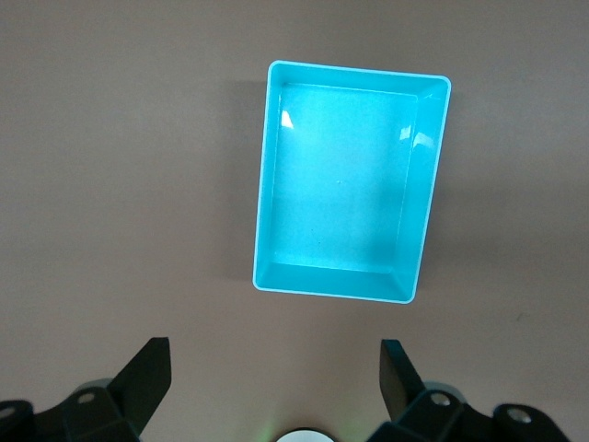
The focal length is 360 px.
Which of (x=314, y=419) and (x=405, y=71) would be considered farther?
(x=314, y=419)

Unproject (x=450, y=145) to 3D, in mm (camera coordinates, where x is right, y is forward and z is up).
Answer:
(252, 585, 130)

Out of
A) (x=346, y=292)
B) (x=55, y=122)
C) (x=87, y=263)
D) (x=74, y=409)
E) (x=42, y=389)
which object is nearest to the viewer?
(x=74, y=409)

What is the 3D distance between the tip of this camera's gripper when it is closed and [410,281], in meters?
0.419

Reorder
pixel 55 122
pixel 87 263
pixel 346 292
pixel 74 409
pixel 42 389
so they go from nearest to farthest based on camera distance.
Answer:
pixel 74 409, pixel 346 292, pixel 55 122, pixel 87 263, pixel 42 389

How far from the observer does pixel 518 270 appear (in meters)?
0.630

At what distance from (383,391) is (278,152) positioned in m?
0.487

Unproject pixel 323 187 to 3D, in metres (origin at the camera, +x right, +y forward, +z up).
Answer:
(0.044, 0.601, 0.063)

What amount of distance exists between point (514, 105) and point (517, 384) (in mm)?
516

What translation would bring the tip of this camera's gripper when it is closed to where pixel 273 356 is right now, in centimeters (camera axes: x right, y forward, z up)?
(-3.4, 50.8, -18.7)

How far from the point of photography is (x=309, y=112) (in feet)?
1.890

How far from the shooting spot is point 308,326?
65.8cm

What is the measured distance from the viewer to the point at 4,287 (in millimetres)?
648

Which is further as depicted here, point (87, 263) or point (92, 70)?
point (87, 263)

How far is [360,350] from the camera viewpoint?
2.191 feet

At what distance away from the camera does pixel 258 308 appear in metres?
0.652

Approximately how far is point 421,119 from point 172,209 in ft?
1.427

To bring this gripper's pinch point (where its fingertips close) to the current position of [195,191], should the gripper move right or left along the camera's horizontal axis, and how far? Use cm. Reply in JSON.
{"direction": "left", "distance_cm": 16.3}

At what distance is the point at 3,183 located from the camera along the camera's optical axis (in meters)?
0.607

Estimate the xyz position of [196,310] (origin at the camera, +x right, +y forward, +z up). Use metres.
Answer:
(-0.185, 0.654, -0.158)

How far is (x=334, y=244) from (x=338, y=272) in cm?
4.8

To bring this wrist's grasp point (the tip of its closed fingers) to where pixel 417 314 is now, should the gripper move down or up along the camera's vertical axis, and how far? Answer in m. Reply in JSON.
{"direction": "down", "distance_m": 0.101}

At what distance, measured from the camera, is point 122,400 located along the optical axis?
0.378 feet

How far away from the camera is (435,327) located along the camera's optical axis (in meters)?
0.656

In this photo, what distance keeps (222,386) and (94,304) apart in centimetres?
28.5

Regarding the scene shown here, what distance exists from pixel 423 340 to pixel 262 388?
32.0 cm

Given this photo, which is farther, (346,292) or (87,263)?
(87,263)
